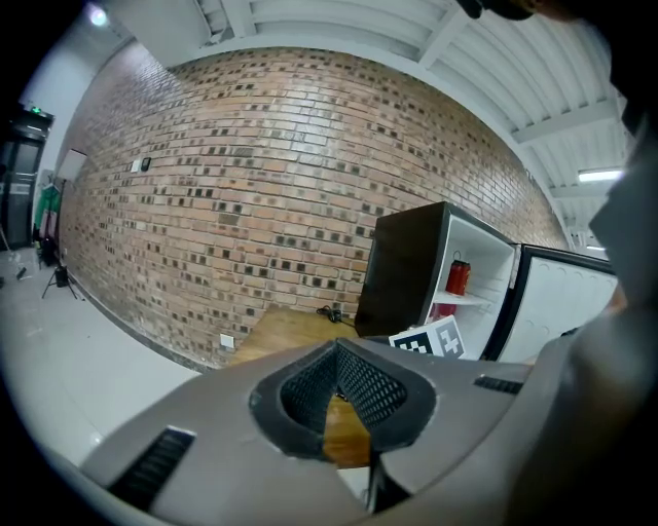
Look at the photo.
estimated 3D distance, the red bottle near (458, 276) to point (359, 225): 51 cm
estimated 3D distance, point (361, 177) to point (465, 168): 82 cm
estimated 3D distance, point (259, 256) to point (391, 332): 68 cm
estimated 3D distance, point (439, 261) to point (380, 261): 25 cm
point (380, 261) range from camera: 53 cm
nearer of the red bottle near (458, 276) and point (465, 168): the red bottle near (458, 276)
